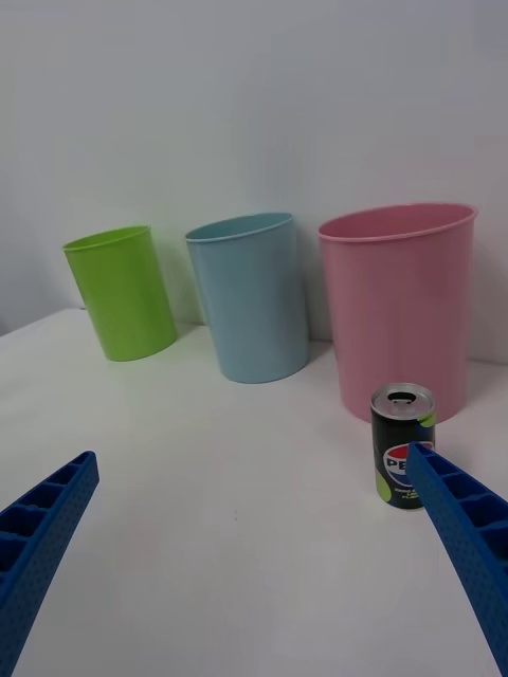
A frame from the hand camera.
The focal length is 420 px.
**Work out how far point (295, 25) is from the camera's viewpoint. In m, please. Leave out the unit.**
0.52

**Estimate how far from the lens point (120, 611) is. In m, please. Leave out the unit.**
0.33

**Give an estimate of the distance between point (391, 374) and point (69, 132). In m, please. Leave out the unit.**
0.82

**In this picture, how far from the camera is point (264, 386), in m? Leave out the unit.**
0.61

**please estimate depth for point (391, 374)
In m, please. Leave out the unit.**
0.45

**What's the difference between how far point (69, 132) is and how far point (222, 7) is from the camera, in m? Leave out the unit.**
0.29

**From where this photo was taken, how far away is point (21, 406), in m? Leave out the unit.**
0.70

